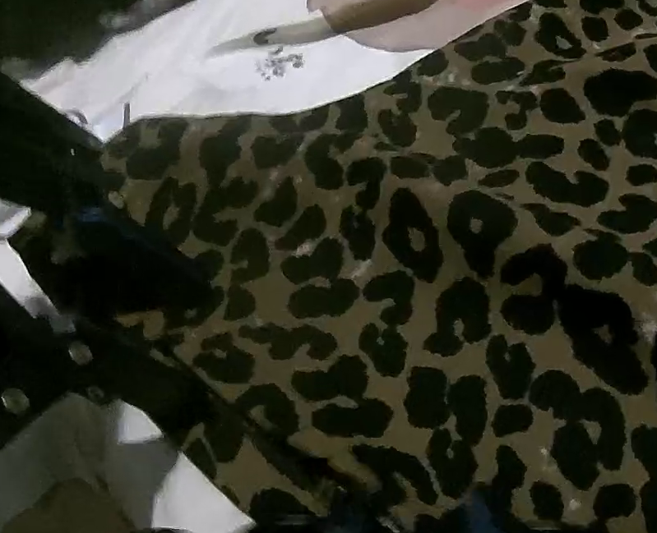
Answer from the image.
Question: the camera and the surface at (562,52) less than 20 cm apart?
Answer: No

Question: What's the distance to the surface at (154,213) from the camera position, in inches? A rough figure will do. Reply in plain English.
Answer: The distance between the lens and the surface at (154,213) is 10 in.

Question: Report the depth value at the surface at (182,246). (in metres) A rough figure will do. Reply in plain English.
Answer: The range from the camera to the surface at (182,246) is 0.24 m.

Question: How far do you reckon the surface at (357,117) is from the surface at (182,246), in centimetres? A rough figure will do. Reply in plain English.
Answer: The Euclidean distance from the surface at (357,117) to the surface at (182,246) measures 9 cm.

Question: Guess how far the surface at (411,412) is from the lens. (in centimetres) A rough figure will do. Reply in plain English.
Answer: From the lens, the surface at (411,412) is about 18 cm away.

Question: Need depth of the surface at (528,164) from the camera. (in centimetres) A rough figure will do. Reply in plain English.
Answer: The range from the camera to the surface at (528,164) is 22 cm.

